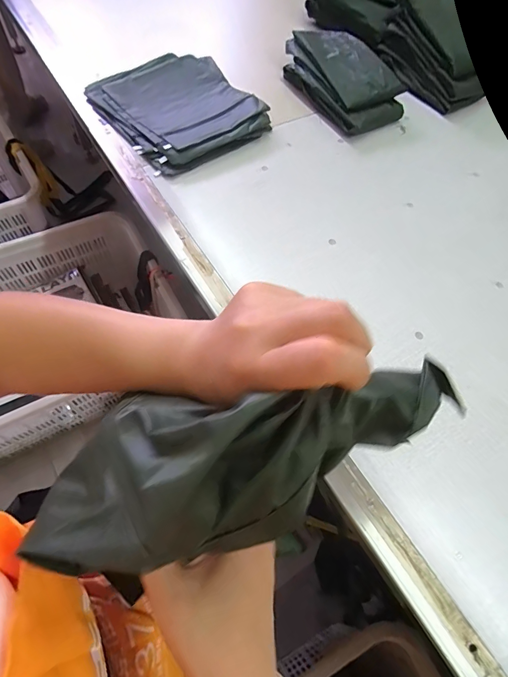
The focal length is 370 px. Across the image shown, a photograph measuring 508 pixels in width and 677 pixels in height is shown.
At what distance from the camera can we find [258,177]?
789 millimetres

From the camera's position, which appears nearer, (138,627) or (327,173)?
(138,627)

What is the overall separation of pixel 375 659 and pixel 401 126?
4.414 feet

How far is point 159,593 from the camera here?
0.649 feet

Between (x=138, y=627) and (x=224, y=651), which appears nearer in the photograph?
(x=224, y=651)

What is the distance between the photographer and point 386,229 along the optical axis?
751 millimetres

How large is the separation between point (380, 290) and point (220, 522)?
2.006ft

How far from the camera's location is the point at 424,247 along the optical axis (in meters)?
0.738

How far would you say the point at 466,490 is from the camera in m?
0.516

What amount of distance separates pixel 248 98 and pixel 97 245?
700 mm

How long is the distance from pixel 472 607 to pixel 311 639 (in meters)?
0.804

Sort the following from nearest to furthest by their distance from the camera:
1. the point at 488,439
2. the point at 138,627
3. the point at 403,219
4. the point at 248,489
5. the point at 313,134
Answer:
1. the point at 248,489
2. the point at 138,627
3. the point at 488,439
4. the point at 403,219
5. the point at 313,134

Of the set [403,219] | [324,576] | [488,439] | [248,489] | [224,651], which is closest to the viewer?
[248,489]

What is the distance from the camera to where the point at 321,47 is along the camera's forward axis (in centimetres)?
95.9

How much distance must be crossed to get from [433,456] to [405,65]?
3.366ft

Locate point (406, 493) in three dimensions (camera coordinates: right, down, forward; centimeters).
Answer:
(21.0, 21.4, 51.0)

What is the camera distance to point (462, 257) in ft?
2.425

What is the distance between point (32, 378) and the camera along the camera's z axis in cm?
26.4

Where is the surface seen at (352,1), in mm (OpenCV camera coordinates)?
(288, -985, 1082)

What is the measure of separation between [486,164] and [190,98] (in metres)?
0.731

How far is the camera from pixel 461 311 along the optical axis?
686 mm

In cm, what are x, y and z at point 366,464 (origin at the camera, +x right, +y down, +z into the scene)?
(15.8, 17.8, 52.2)
